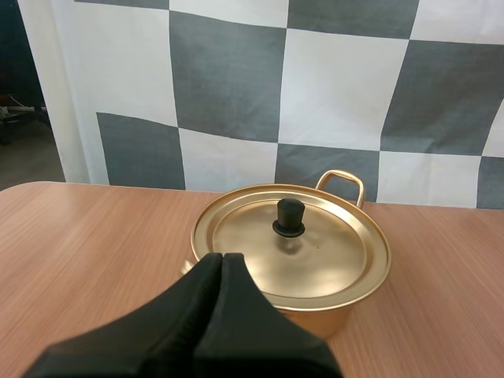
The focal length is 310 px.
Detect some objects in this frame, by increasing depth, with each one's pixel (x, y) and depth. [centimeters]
1. gold pot lid: [305, 248]; 24.9 cm
2. checkered curtain: [404, 97]; 42.3 cm

